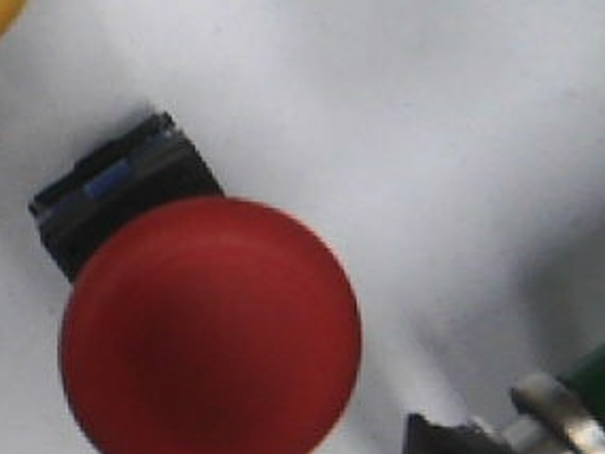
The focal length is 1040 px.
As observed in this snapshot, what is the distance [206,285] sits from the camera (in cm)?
12.4

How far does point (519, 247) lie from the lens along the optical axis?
0.220 m

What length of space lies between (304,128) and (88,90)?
0.042 m

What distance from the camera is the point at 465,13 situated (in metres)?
0.206

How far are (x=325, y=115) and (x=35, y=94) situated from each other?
5.6 centimetres

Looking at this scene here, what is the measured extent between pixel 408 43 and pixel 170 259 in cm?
9.7

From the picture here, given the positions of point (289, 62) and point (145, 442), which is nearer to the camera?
point (145, 442)

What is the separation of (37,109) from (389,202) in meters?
0.071

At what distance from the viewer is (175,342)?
0.125 meters

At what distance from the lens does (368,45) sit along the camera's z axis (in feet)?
0.664

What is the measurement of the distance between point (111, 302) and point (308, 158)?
8.8 centimetres

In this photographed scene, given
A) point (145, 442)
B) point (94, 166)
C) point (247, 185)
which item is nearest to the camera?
point (145, 442)

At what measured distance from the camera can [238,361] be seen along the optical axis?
12.7 cm

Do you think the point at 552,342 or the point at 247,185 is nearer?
the point at 247,185

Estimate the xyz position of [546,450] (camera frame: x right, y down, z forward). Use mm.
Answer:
(34, 32, 154)

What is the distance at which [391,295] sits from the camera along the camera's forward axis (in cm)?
21.5

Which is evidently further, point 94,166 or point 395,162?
point 395,162

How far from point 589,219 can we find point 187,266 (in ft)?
0.400

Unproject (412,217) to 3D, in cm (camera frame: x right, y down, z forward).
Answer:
(2.2, -0.2, 21.2)

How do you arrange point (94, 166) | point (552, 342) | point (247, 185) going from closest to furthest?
point (94, 166) < point (247, 185) < point (552, 342)

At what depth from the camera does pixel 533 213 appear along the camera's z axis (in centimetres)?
21.9

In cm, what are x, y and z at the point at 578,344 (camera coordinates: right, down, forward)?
(5.7, 2.5, 22.8)

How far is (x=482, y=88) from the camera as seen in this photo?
21.0cm
